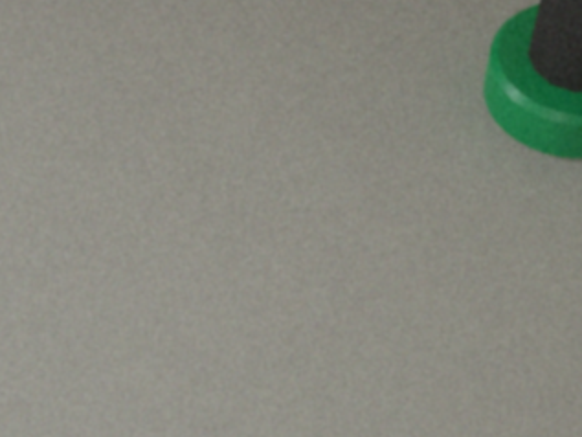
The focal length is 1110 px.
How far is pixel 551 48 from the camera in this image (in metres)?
0.62

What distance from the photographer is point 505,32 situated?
0.66 metres

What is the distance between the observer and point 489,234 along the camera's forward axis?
0.61 m

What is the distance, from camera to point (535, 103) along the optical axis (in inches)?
24.62

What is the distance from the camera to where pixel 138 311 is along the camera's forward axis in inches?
23.10

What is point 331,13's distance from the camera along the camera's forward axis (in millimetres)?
721

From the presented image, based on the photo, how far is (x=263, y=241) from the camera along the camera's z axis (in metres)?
0.61
